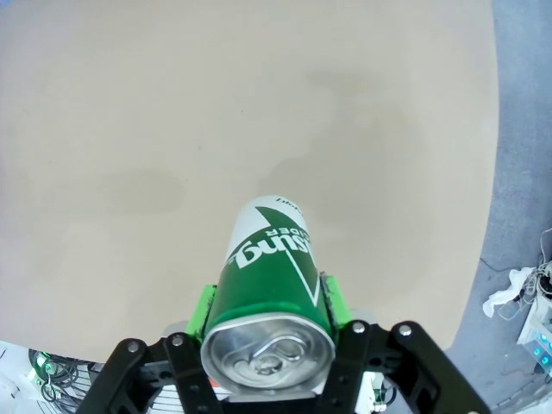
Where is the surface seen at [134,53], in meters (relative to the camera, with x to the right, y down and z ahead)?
(-0.161, -0.180, 0.297)

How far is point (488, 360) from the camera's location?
1.601m

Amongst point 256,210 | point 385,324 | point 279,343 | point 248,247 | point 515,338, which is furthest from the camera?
point 515,338

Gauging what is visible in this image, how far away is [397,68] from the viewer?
31.3cm

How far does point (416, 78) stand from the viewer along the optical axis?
0.316m

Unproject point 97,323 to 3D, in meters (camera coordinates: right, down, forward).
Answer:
(-0.275, 0.171, 0.406)

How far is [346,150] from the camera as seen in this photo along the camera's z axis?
1.117ft

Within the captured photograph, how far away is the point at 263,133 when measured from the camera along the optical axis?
33.2 cm

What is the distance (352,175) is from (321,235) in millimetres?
81

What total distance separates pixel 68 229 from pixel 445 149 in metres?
0.501

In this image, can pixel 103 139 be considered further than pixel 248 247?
Yes

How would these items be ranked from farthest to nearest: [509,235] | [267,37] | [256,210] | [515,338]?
[515,338], [509,235], [267,37], [256,210]

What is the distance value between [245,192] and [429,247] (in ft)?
0.825

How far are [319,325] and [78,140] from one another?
36.3 centimetres

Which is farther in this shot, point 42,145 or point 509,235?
point 509,235

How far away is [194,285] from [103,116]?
23.8 centimetres

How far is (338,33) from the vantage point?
0.300 meters

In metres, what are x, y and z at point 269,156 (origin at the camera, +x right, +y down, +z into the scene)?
(-0.008, -0.062, 0.340)

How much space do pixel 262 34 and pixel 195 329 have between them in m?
0.301

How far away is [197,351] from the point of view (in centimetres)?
9.7

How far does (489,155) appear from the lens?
346mm

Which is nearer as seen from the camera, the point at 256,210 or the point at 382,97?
the point at 256,210

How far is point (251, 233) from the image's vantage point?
150 millimetres
